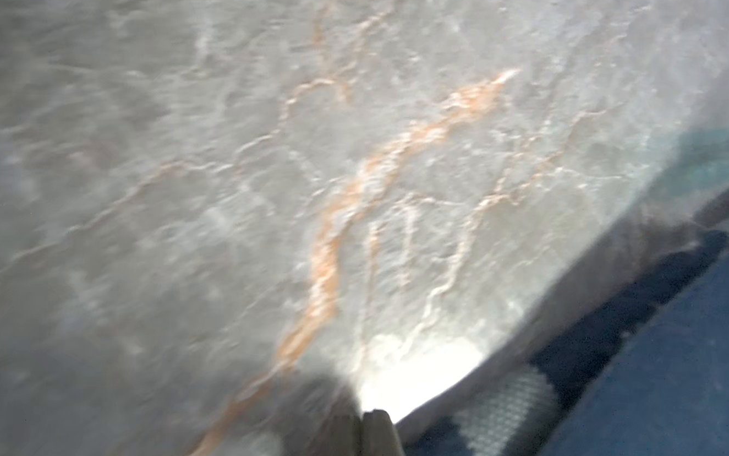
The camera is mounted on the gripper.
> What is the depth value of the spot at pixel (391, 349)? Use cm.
10.7 centimeters or so.
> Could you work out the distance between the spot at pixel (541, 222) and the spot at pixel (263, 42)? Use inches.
Estimated: 4.2 inches.
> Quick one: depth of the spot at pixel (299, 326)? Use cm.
It's 9.6 centimeters away.
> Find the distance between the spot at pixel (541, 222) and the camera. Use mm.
It's 135 millimeters away.
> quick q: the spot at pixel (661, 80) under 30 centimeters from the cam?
yes
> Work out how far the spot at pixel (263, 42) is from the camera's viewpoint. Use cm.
The spot at pixel (263, 42) sits about 9.8 centimeters away.
